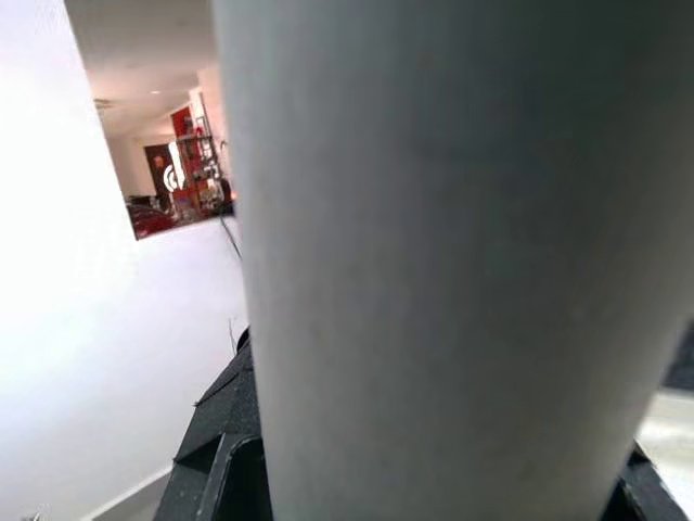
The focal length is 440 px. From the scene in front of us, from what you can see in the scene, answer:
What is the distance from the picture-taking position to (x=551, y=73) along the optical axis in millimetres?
40

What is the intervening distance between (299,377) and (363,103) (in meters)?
0.035

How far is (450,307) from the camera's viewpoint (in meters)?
0.047

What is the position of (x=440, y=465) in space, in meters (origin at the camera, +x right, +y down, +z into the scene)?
(0.012, 0.026, 0.055)

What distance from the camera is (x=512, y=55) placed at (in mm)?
40

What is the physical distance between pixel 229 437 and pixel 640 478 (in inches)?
2.43

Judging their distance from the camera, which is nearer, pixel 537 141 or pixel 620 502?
pixel 537 141

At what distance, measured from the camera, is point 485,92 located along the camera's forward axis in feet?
0.134

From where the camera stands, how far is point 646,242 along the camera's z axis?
0.150ft

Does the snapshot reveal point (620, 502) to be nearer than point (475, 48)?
No

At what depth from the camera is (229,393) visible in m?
0.074

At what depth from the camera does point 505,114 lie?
0.041m

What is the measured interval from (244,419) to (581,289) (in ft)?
0.171

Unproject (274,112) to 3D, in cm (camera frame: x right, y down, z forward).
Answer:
(-0.8, -1.6, 4.7)

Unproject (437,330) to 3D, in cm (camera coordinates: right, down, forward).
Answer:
(1.0, 0.8, 4.9)

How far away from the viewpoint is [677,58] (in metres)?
0.040

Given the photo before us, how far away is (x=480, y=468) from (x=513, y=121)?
0.042 m

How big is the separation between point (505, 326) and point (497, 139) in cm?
2.0

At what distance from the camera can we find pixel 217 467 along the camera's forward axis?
64 mm

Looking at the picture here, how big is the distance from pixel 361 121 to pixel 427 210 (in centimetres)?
1.1
